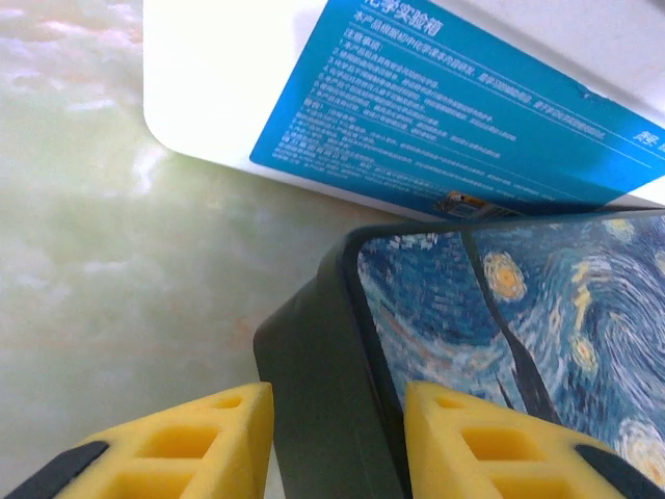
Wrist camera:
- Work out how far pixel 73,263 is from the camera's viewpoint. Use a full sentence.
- Pixel 73,263 has a depth from the camera of 6.0 in.
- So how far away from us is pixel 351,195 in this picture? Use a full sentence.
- Pixel 351,195 has a depth from the camera of 8.3 in.
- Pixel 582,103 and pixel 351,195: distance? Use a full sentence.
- Going straight from pixel 582,103 to pixel 351,195 covers 4.2 in.
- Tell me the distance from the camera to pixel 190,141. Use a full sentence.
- In this image, the depth of pixel 190,141 is roughly 7.1 in.
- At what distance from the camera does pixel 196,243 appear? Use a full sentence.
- The picture puts pixel 196,243 at a depth of 7.0 in.
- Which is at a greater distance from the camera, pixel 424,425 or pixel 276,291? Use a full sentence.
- Seen from the camera, of pixel 424,425 and pixel 276,291 the further one is pixel 276,291.
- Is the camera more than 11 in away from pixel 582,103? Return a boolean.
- false
